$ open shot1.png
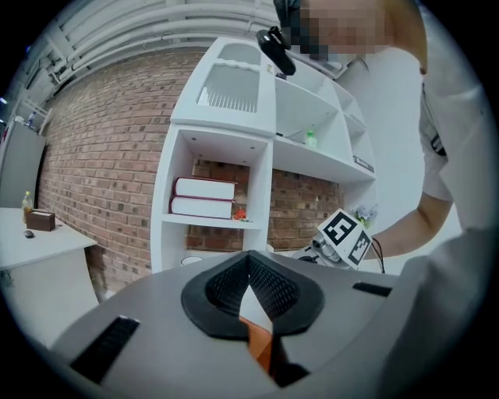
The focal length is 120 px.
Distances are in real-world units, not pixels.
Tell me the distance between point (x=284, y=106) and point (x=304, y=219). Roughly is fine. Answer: 656 mm
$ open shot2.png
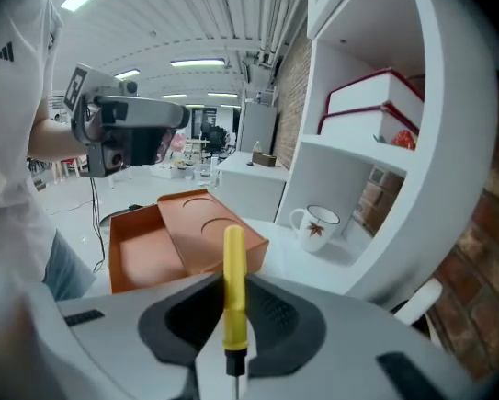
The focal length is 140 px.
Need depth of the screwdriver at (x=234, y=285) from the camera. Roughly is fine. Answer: 100 mm
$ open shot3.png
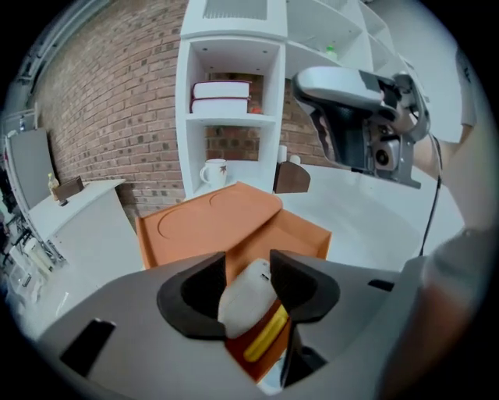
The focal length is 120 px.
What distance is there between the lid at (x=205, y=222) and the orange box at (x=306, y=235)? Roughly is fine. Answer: 187 mm
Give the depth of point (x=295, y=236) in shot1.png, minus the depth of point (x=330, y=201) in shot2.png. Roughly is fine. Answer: 299 mm
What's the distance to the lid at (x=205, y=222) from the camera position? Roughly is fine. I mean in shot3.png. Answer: 180 mm
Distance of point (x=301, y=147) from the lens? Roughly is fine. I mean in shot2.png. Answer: 300 mm
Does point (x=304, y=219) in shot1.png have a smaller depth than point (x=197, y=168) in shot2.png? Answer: yep
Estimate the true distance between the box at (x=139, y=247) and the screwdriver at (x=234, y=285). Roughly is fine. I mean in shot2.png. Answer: 265 mm
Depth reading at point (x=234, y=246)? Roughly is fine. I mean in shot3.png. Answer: 147 mm
